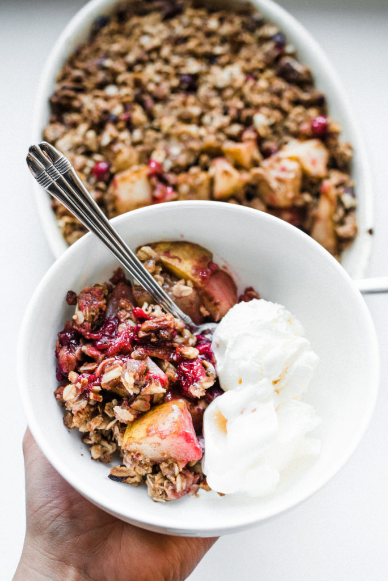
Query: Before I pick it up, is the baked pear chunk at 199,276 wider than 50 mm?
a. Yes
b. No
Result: b
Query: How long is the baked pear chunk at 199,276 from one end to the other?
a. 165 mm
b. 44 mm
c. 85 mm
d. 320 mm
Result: b
